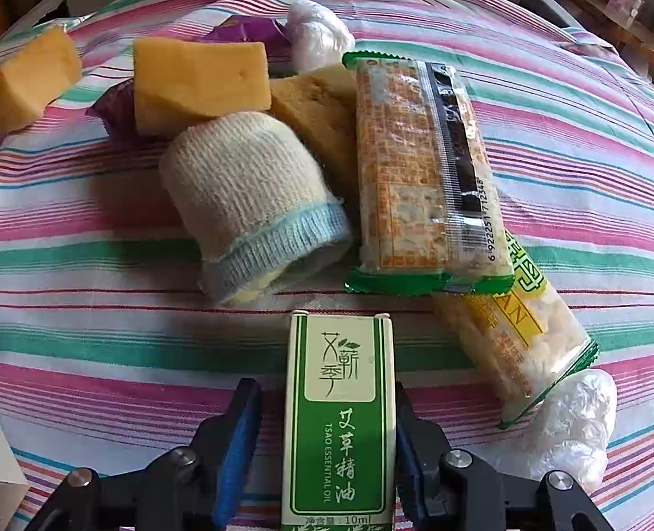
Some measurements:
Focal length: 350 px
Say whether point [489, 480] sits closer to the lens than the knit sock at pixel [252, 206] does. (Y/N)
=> Y
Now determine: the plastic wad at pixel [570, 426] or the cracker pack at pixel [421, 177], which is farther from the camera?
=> The cracker pack
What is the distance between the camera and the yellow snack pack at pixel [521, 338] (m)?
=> Approx. 0.112 m
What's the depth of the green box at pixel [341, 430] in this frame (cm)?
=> Approx. 8.9 cm
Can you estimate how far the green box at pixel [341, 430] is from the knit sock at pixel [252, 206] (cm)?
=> Approx. 7.3 cm
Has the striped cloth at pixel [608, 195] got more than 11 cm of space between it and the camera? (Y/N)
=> Y
